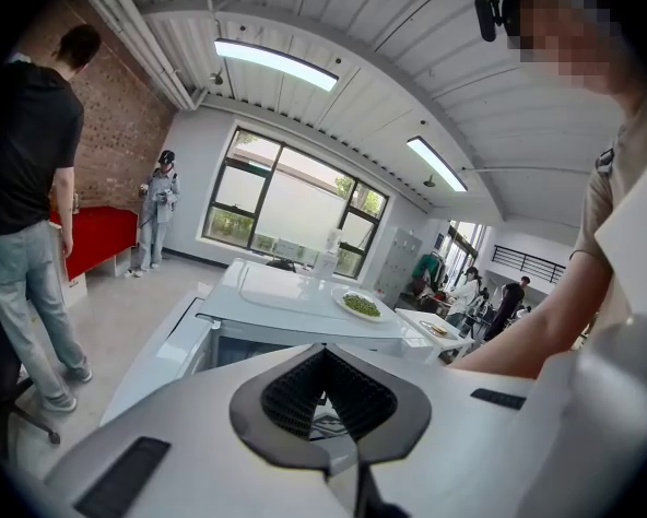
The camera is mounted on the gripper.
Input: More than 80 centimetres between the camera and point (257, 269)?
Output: Nope
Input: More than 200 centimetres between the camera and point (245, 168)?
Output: Yep
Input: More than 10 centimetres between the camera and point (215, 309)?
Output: Yep
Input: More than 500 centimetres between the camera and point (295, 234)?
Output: Nope
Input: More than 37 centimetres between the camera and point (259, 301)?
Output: Nope
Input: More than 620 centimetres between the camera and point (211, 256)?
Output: Nope
